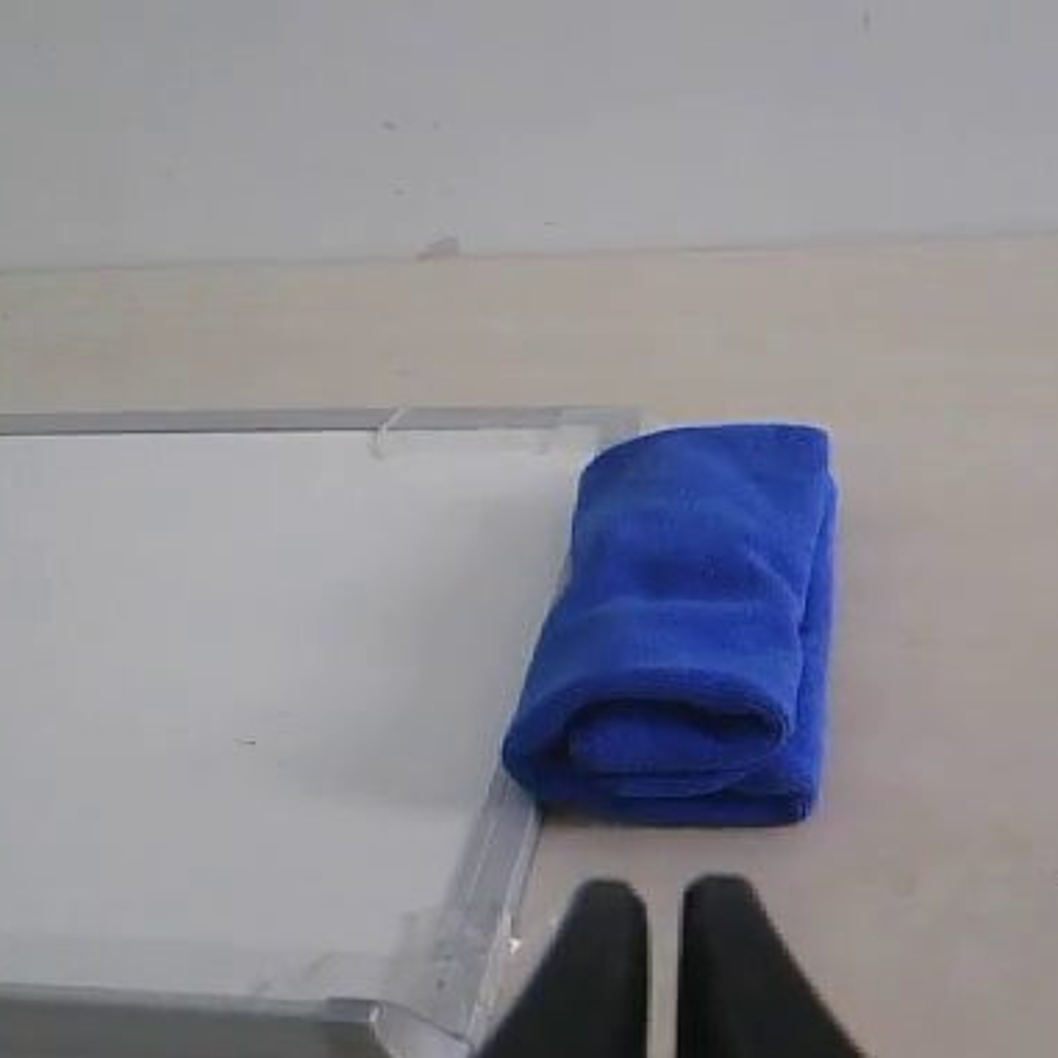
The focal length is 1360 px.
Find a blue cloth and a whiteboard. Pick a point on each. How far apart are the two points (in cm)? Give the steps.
Blue cloth: pixel (673, 692), depth ≈ 33.4 cm
Whiteboard: pixel (156, 817), depth ≈ 37.6 cm
Difference in the image plane ≈ 14.6 cm
Depth difference = 37.6 - 33.4 = 4.2 cm
Straight-line distance = √(difference in the image plane² + depth difference²) = √(14.6² + 4.2²) = 15.2 cm
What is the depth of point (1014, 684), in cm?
38.7
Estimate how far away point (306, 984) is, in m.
0.323
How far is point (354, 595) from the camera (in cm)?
45.2
